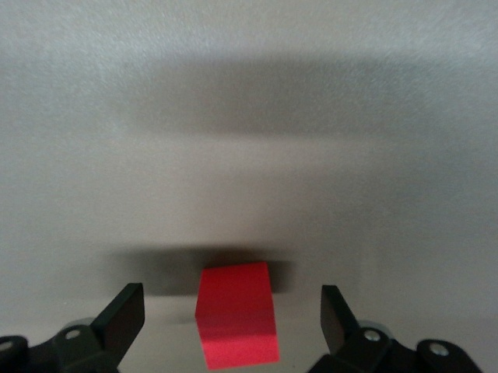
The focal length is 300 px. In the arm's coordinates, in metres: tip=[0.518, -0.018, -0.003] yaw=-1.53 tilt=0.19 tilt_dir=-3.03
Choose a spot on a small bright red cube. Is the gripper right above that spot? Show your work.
Small bright red cube: at (236, 323)
Going straight down, the gripper lands at: (232, 303)
Offset right in the image ≈ 0.002 m
Offset up in the image ≈ 0.009 m, ignoring height (the point only appears below the landing spot because of the viewpoint)
Image right, in the arm's axes = (cos(yaw), sin(yaw)) = (cos(-1.53), sin(-1.53)) = (0.041, -0.999)
Image up, in the arm's axes = (-sin(yaw), cos(yaw)) = (0.999, 0.041)
Move = offset right * image right + offset up * image up = 0.002 * (0.041, -0.999) + 0.009 * (0.999, 0.041) = (0.009, -0.002) m
Target = tip + move = (0.518, -0.018) + (0.009, -0.002) = (0.527, -0.020) m
Distance to move = sqrt(0.009^2 + (-0.002)^2) = 0.009 m
Lined up (within 0.02 m)? 0.009 < 0.02, so yes
